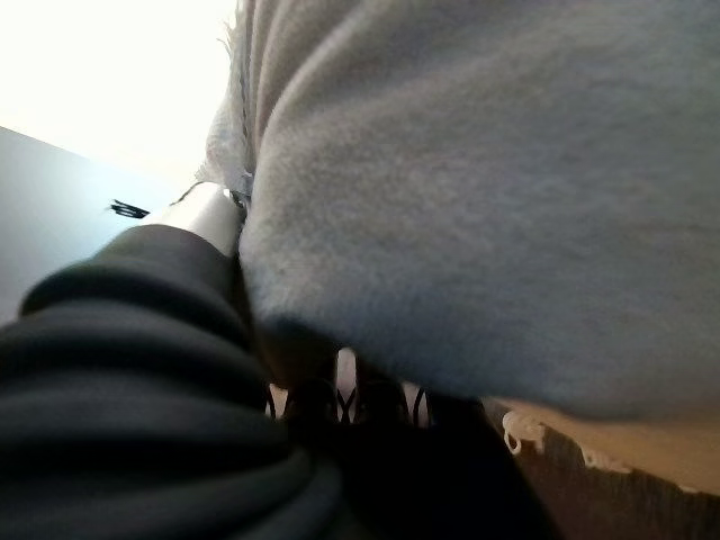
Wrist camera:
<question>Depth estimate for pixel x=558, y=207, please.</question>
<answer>5.2 cm</answer>
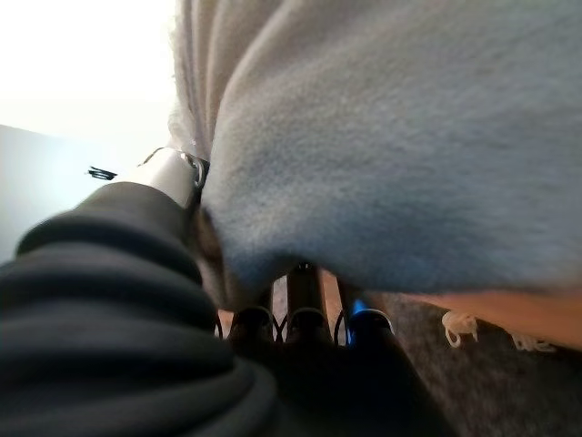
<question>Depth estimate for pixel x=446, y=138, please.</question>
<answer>5.0 cm</answer>
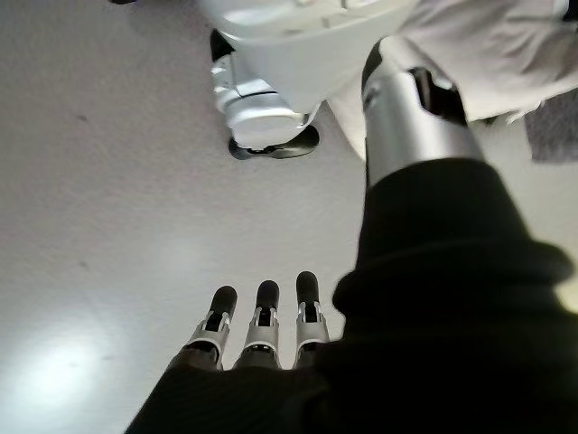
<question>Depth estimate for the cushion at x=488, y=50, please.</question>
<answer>25.7 cm</answer>
